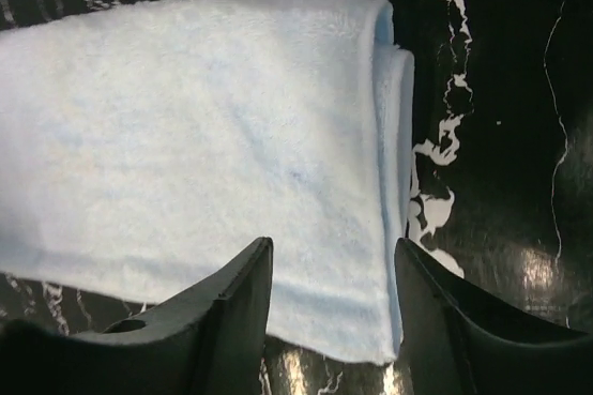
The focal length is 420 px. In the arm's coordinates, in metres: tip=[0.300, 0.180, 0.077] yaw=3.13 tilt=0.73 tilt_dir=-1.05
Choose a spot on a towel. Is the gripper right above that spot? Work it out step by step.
Towel: pixel (168, 132)
Going straight down, the gripper lands at: (377, 213)
Error right in the picture ≈ -0.119 m
Error up in the picture ≈ 0.033 m
Picture right, in the arm's axes = (cos(yaw), sin(yaw)) = (cos(3.13), sin(3.13)) = (-1.000, 0.012)
Picture up, in the arm's axes = (-sin(yaw), cos(yaw)) = (-0.012, -1.000)
Move = error right · picture right + error up · picture up = -0.119 · (-1.000, 0.012) + 0.033 · (-0.012, -1.000) = (0.119, -0.034) m
Goal = tip + move = (0.300, 0.180) + (0.119, -0.034) = (0.419, 0.146) m
Distance to move = √(0.119² + (-0.034)²) = 0.124 m
Lined up (within 0.02 m)? 0.124 ≥ 0.02, so no
